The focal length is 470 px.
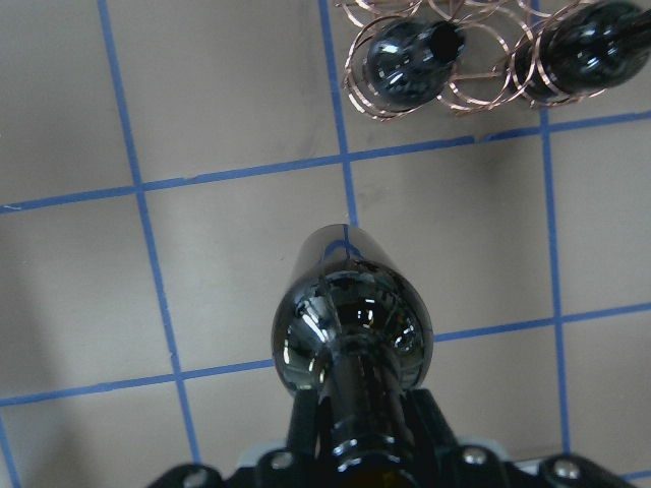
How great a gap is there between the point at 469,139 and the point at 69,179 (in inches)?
18.42

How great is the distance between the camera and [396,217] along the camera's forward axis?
0.56 metres

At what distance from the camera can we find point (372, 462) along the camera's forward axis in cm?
11.2

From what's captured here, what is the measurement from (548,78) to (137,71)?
43.2cm

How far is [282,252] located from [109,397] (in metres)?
0.29

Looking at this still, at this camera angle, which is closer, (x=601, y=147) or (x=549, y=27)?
(x=549, y=27)

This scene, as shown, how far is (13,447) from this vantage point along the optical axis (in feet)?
1.99

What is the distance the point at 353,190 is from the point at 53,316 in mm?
397

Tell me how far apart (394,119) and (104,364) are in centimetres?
46.3

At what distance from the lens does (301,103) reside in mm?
541

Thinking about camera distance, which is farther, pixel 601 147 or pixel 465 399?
pixel 465 399

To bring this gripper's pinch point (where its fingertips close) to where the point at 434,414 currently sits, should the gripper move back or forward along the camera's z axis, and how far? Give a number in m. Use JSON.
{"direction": "back", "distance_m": 0.029}

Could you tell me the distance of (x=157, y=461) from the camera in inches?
24.09

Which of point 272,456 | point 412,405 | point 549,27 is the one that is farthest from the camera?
point 549,27

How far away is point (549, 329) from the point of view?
0.59 meters

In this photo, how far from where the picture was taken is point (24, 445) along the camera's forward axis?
60.5 cm

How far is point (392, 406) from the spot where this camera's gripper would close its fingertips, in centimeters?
2.8

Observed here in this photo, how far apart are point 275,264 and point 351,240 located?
29.4 cm

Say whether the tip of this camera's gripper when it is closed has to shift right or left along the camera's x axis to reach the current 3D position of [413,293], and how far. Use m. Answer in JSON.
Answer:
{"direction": "right", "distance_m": 0.026}

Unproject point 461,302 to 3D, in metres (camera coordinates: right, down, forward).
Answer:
(0.165, 0.072, 0.585)

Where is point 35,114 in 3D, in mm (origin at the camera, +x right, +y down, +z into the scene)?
(-333, -148, 536)

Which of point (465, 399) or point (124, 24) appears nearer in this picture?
point (124, 24)

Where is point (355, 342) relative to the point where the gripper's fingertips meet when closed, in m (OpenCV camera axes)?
(-0.001, -0.021, 0.019)

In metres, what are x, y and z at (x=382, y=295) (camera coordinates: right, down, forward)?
(0.023, 0.022, 0.199)

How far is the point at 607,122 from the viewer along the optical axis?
21.77 inches

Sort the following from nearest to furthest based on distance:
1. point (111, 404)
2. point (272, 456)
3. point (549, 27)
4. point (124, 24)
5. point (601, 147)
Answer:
point (272, 456) → point (549, 27) → point (124, 24) → point (601, 147) → point (111, 404)

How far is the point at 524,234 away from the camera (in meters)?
0.57
